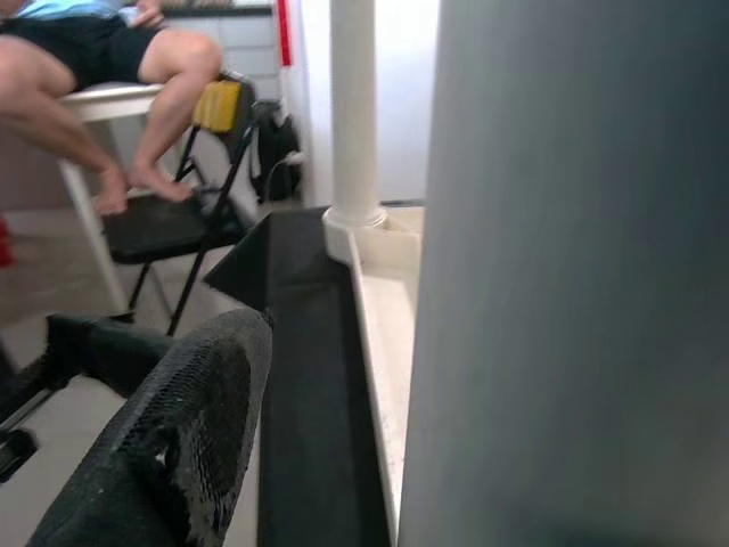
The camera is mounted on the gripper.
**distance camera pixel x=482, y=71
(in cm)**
6.5 centimetres.

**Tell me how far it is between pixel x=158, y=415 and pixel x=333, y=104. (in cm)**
38.4 centimetres.

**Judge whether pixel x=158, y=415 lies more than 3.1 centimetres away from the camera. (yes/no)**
Yes.

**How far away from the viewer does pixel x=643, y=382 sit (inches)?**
3.1 inches.

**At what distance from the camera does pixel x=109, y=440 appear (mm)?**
61 millimetres.

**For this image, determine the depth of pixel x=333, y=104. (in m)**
0.408 metres.

